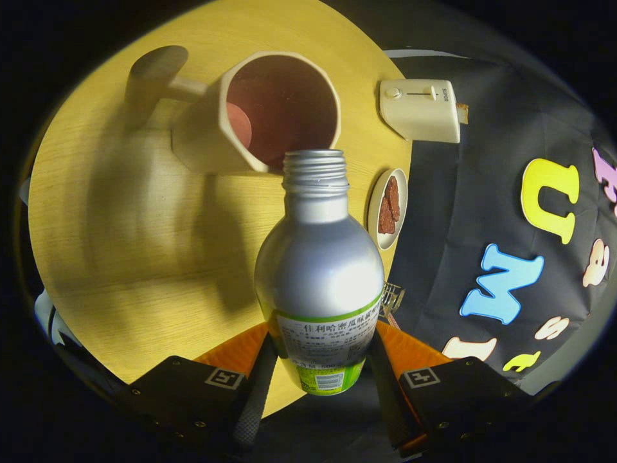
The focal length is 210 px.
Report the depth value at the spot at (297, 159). 7.9 centimetres
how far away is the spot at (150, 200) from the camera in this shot 15.8 centimetres
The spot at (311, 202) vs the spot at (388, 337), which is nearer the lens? The spot at (311, 202)
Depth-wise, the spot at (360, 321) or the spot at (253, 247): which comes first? The spot at (360, 321)
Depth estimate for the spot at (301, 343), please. 8.7 centimetres
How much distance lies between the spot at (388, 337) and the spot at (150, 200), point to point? 23.3 centimetres
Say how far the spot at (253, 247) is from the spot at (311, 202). 17.9 centimetres
